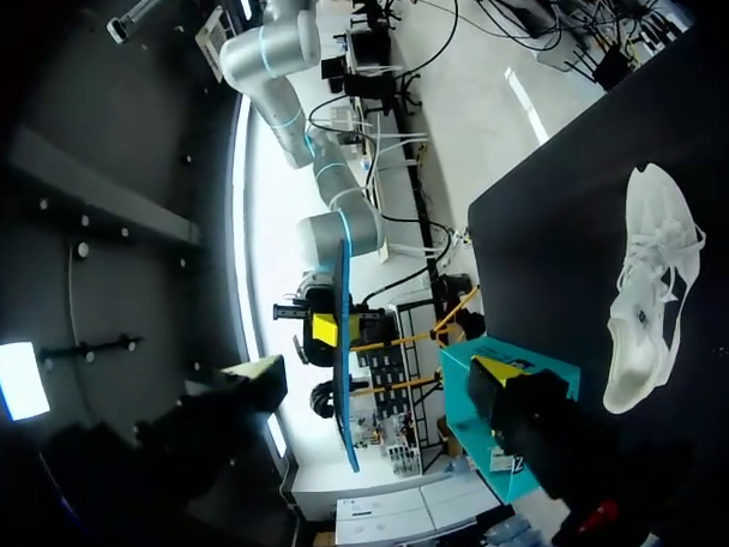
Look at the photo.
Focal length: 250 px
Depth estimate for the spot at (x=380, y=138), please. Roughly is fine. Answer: around 117 in
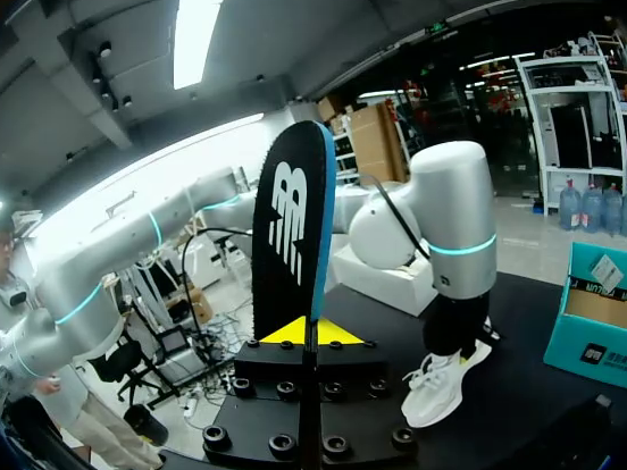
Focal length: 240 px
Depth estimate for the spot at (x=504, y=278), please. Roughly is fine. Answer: around 23 in
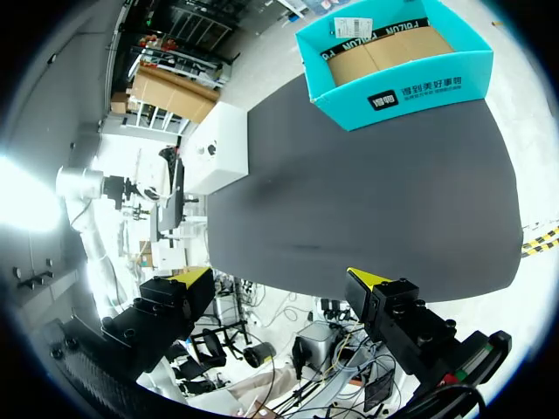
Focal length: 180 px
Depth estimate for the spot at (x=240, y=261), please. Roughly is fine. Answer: around 28 in
